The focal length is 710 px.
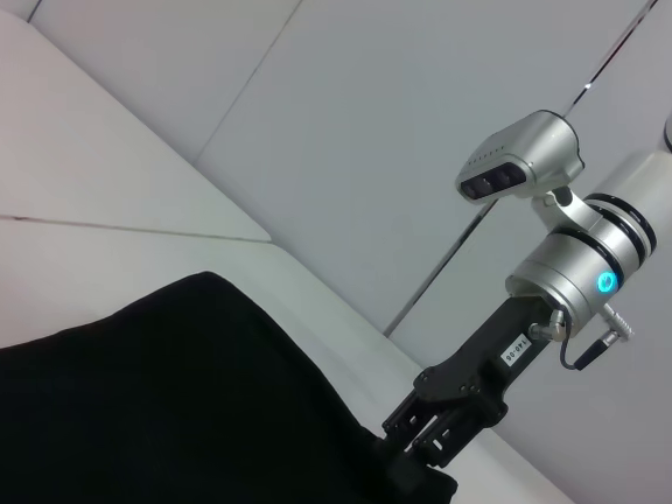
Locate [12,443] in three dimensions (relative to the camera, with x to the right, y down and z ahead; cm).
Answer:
(-14.9, 8.9, 32.7)

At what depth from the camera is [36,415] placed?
0.353 meters

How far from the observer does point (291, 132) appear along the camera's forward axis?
0.983 metres

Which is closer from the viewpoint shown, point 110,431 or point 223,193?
point 110,431

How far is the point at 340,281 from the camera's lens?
0.960m

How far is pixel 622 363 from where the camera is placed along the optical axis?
2.766 ft

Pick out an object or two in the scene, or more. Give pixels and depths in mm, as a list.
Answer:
- shirt (130,417): 399 mm

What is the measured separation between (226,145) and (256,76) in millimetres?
105

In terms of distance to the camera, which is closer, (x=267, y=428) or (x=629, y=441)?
(x=267, y=428)

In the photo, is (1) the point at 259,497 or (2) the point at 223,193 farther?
(2) the point at 223,193

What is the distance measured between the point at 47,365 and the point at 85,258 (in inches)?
7.10

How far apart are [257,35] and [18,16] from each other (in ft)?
1.307

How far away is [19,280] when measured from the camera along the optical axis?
18.38 inches

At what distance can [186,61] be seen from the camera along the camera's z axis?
40.83 inches

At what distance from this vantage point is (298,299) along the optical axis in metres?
0.825

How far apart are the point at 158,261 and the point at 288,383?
207 mm

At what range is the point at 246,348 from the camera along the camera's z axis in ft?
1.651

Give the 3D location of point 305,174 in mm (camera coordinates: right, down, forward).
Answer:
(-43, -107, 976)
